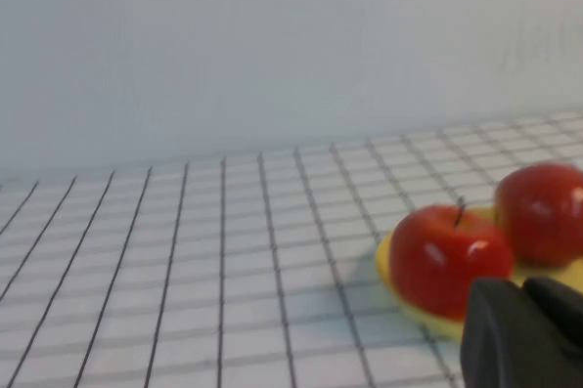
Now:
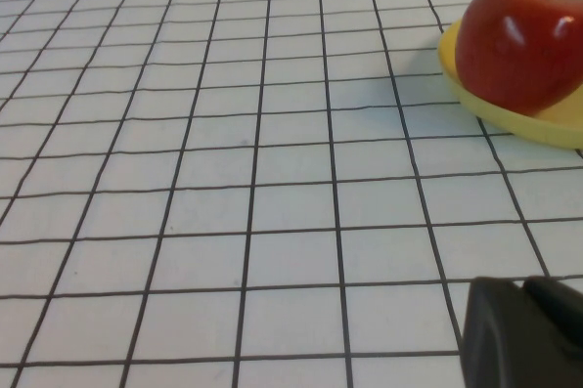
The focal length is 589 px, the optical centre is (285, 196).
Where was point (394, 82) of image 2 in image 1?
[341, 291]
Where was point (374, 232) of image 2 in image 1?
out of view
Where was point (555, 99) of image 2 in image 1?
hidden
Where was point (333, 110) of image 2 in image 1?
[289, 324]
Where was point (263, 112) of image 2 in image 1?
[224, 331]
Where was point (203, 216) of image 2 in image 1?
out of view
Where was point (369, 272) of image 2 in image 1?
out of view
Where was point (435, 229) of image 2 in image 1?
out of view
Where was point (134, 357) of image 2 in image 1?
out of view
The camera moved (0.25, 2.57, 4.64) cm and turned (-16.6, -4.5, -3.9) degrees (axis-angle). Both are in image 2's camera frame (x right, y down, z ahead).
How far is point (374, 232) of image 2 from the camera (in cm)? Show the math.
In image 1: out of view, so can't triangulate
Depth ≈ 31.1 cm
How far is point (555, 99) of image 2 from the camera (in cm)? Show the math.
In image 1: hidden, so can't triangulate
Depth ≈ 35.0 cm
